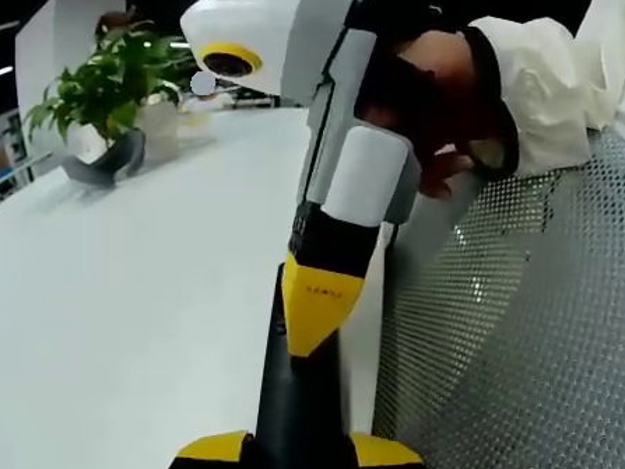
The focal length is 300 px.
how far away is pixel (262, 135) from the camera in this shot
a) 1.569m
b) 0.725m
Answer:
b) 0.725m
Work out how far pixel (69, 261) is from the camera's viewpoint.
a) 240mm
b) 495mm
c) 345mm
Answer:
a) 240mm
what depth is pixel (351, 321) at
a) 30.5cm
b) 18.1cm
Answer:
b) 18.1cm
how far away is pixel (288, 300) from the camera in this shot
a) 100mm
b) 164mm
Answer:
a) 100mm
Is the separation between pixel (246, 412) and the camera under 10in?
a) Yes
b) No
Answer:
a) Yes
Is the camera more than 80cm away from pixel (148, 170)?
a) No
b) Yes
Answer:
a) No
